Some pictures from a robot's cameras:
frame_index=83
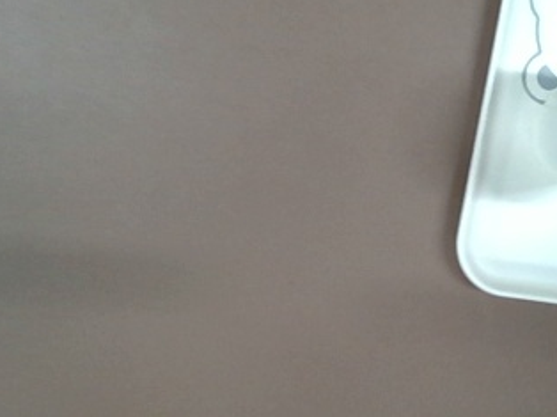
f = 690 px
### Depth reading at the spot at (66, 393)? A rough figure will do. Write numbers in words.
Four hundred thirty-nine millimetres

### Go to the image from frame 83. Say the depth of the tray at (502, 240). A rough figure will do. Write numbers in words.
Four hundred one millimetres

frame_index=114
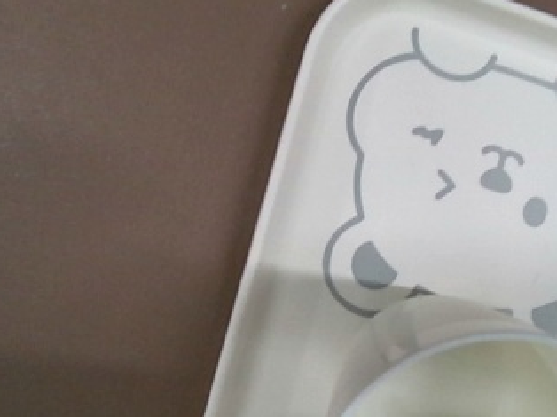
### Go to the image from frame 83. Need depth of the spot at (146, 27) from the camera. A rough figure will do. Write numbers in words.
Four hundred two millimetres

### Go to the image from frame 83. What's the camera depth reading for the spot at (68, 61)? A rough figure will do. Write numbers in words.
Four hundred seven millimetres

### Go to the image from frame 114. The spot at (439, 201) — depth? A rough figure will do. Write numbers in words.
Two hundred thirteen millimetres

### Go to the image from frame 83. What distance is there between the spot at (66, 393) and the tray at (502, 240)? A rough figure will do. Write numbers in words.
Two hundred eighty-three millimetres

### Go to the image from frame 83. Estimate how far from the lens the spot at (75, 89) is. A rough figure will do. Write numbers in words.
Four hundred nine millimetres

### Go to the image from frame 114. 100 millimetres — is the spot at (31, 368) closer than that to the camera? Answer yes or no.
No

